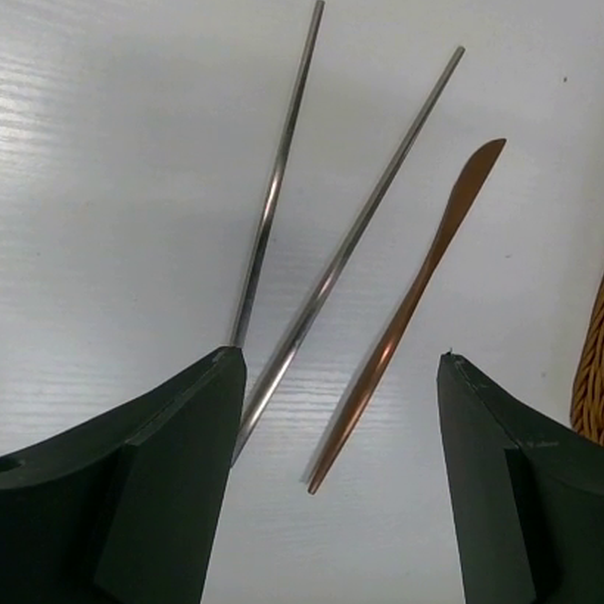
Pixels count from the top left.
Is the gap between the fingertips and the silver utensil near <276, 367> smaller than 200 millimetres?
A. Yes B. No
A.

